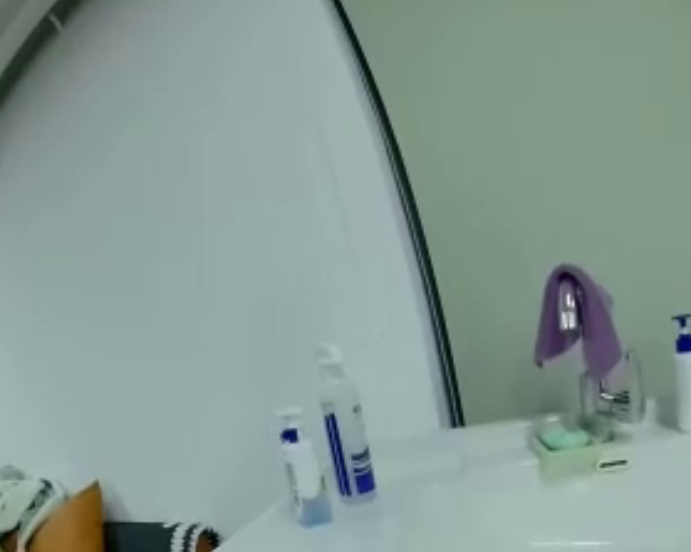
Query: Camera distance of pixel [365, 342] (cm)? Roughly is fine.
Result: about 72 cm
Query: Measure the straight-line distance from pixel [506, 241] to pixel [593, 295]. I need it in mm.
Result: about 400 mm
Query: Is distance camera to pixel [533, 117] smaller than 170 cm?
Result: yes
